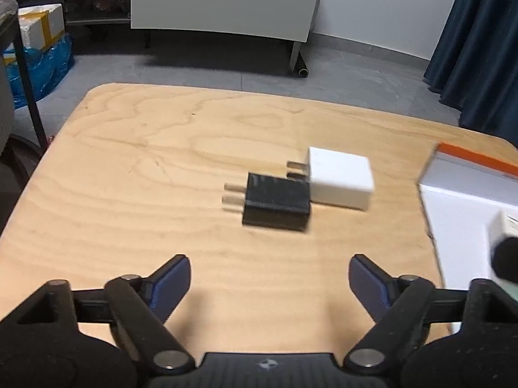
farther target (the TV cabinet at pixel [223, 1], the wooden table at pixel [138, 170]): TV cabinet
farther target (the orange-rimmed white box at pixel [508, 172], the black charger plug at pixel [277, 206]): orange-rimmed white box
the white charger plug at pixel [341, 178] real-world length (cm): 6.7
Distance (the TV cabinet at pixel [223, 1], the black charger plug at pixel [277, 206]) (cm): 91.2
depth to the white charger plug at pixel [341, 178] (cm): 23.5
